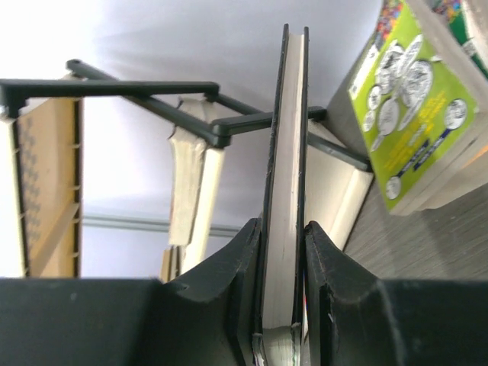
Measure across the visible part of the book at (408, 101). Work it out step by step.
True span ≈ 12.9 cm
Endpoints: (363, 135), (468, 56)
Apparent span = √((468 - 363)² + (135 - 56)²) = 131 px
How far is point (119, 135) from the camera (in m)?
0.71
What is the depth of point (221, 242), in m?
1.05
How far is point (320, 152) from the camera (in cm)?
56.2
